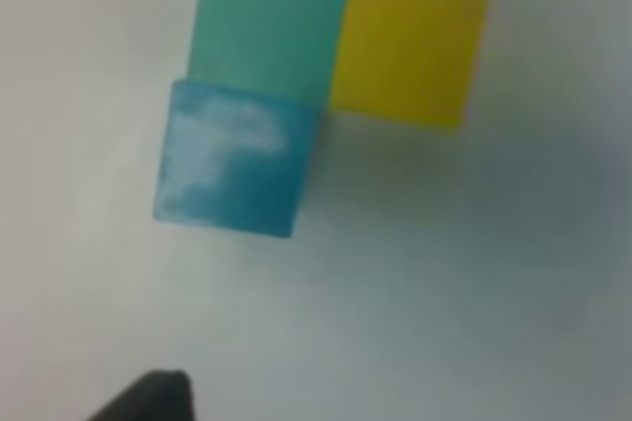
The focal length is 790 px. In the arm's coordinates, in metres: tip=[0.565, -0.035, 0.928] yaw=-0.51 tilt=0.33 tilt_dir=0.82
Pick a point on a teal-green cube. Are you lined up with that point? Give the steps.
Teal-green cube: pixel (270, 11)
Where the gripper would land: (370, 248)
Offset right in the picture ~ -0.033 m
Offset up in the picture ~ 0.077 m
Picture right, in the arm's axes = (cos(yaw), sin(yaw)) = (cos(-0.51), sin(-0.51)) = (0.873, -0.488)
Picture up, in the arm's axes = (-sin(yaw), cos(yaw)) = (0.488, 0.873)
Move = offset right * picture right + offset up * picture up = -0.033 * (0.873, -0.488) + 0.077 * (0.488, 0.873) = (0.009, 0.083) m
Goal = tip + move = (0.565, -0.035) + (0.009, 0.083) = (0.574, 0.048) m
Length of the move = sqrt(0.009**2 + 0.083**2) = 0.083 m
Lined up (within 0.02 m)? 0.083 >= 0.02, so no
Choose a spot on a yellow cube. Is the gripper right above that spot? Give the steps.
Yellow cube: pixel (409, 46)
Where the gripper would land: (370, 248)
Offset right in the picture ~ 0.009 m
Offset up in the picture ~ 0.068 m
Picture right, in the arm's axes = (cos(yaw), sin(yaw)) = (cos(-0.51), sin(-0.51)) = (0.873, -0.488)
Picture up, in the arm's axes = (-sin(yaw), cos(yaw)) = (0.488, 0.873)
Move = offset right * picture right + offset up * picture up = 0.009 * (0.873, -0.488) + 0.068 * (0.488, 0.873) = (0.041, 0.055) m
Goal = tip + move = (0.565, -0.035) + (0.041, 0.055) = (0.606, 0.020) m
Length of the move = sqrt(0.041**2 + 0.055**2) = 0.069 m
Lined up (within 0.02 m)? 0.069 >= 0.02, so no
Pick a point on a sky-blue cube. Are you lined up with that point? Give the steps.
Sky-blue cube: pixel (235, 157)
Where the gripper would land: (370, 248)
Offset right in the picture ~ -0.043 m
Offset up in the picture ~ 0.033 m
Picture right, in the arm's axes = (cos(yaw), sin(yaw)) = (cos(-0.51), sin(-0.51)) = (0.873, -0.488)
Picture up, in the arm's axes = (-sin(yaw), cos(yaw)) = (0.488, 0.873)
Move = offset right * picture right + offset up * picture up = -0.043 * (0.873, -0.488) + 0.033 * (0.488, 0.873) = (-0.021, 0.050) m
Goal = tip + move = (0.565, -0.035) + (-0.021, 0.050) = (0.544, 0.015) m
Length of the move = sqrt((-0.021)**2 + 0.050**2) = 0.054 m
Lined up (within 0.02 m)? 0.054 >= 0.02, so no
